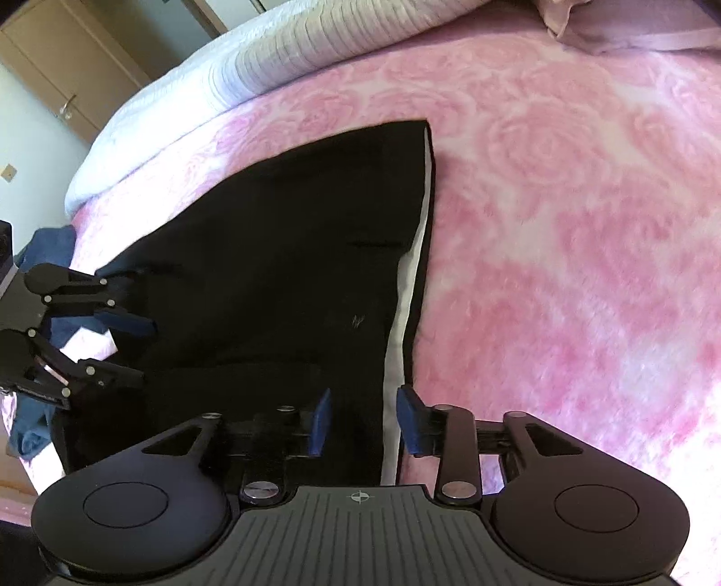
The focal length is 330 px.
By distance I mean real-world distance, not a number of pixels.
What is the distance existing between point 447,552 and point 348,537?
0.016 m

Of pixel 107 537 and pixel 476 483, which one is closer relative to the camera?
pixel 107 537

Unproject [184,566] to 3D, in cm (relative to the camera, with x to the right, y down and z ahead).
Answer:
(-2.5, 3.8, 3.5)

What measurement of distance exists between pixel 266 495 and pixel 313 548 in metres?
0.017

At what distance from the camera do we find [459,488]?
0.057 metres

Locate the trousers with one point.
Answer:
[293, 248]

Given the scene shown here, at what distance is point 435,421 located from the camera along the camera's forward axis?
0.096 m

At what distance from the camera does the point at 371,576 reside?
37 mm

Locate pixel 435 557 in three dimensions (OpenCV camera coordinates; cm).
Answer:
(1.2, 3.7, 4.0)

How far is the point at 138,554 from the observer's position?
0.033 m

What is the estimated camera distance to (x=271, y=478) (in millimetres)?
61

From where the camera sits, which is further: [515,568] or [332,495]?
[332,495]

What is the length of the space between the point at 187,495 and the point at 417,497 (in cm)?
4.3

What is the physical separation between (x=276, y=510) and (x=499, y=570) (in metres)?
0.038

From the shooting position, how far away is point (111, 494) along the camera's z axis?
1.78 inches

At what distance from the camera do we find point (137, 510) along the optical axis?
0.043 meters

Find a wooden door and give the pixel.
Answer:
(54, 67)

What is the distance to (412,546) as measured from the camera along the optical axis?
0.043 m

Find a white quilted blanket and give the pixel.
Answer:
(270,59)
